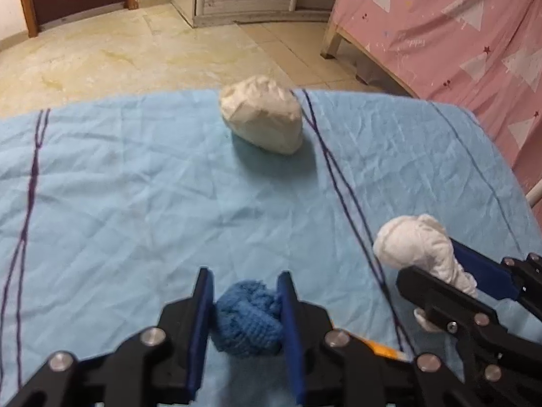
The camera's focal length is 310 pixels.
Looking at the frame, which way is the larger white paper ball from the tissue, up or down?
Up

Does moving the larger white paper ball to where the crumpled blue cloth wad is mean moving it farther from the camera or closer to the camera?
Closer

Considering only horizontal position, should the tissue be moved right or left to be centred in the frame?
Left

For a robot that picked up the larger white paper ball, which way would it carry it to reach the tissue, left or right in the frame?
Right

